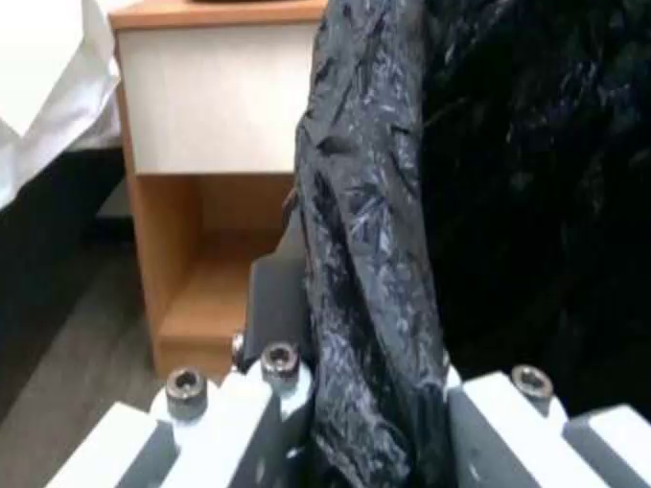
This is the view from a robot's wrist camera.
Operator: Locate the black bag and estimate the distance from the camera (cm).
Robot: (373, 365), 9.3 centimetres
